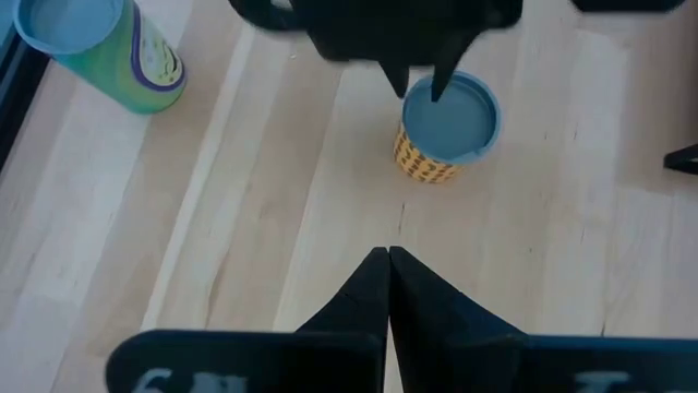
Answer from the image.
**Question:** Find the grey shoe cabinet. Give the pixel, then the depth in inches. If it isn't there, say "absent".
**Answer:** absent

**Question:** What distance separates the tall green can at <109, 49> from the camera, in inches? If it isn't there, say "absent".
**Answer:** 8.6 in

